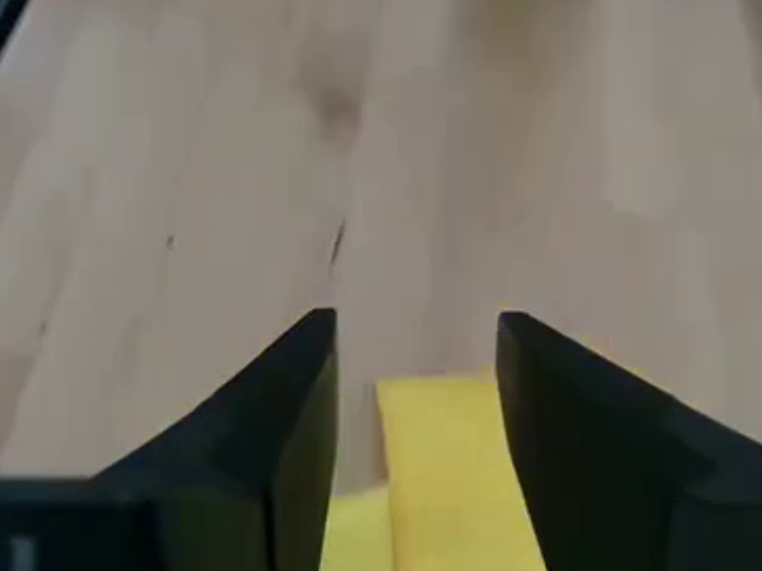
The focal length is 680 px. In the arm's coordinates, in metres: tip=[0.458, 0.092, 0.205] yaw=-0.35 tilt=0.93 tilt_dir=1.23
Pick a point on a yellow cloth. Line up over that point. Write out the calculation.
Yellow cloth: at (467, 565)
Spot straight below the gripper: (371, 551)
Gap right in the picture ≈ 0.041 m
Gap up in the picture ≈ -0.004 m
Picture right, in the arm's axes = (cos(yaw), sin(yaw)) = (cos(-0.35), sin(-0.35)) = (0.939, -0.343)
Picture up, in the arm's axes = (-sin(yaw), cos(yaw)) = (0.343, 0.939)
Move = gap right × picture right + gap up × picture up = 0.041 × (0.939, -0.343) + (-0.004) × (0.343, 0.939) = (0.037, -0.018) m
New position = tip + move = (0.458, 0.092) + (0.037, -0.018) = (0.495, 0.074) m
Length of the move = √(0.037² + (-0.018)²) = 0.041 m
Lined up before moving (within 0.02 m)? 0.041 ≥ 0.02, so no
